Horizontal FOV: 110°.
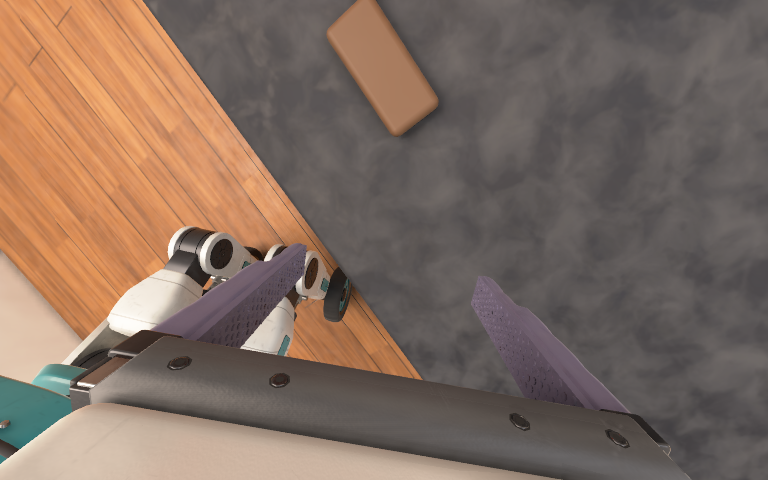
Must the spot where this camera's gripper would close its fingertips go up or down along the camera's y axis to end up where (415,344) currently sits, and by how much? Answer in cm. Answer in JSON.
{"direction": "down", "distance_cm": 11.2}

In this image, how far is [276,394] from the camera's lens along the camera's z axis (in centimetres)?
6.2

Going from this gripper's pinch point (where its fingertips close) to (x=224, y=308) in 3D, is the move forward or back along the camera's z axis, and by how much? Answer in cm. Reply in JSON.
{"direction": "back", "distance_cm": 9.8}

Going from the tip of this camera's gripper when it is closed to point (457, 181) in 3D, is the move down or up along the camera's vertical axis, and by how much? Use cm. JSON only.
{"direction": "up", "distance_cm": 9.2}

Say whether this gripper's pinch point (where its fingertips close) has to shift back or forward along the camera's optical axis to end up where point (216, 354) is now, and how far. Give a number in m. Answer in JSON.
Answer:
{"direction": "back", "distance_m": 0.137}

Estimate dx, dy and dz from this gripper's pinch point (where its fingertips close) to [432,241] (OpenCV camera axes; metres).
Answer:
(0.053, -0.024, 0.121)

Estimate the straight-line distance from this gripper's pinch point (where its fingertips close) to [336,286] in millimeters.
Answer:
778

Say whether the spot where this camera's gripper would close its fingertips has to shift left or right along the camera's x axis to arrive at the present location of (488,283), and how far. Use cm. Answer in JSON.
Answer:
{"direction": "right", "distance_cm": 6.8}

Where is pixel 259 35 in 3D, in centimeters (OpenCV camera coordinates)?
(-13.8, -22.6, 30.3)

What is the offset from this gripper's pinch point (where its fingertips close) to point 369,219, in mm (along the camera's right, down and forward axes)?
(-22, -51, 126)

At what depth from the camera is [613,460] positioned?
6.0cm

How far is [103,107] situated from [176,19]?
1254 mm

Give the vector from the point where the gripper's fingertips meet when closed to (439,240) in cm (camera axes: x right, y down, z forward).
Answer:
(6.1, -2.6, 12.0)

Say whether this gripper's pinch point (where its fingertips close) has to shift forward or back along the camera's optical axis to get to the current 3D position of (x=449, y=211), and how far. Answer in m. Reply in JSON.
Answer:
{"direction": "forward", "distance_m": 0.111}

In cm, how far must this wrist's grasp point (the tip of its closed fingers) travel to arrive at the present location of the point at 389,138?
17.3

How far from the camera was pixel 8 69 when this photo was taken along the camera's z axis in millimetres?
1141

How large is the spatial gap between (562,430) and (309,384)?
2.43 inches

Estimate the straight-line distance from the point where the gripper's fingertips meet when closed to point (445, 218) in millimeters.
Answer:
141

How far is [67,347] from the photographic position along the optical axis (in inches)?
54.07

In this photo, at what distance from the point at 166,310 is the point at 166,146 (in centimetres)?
85.3
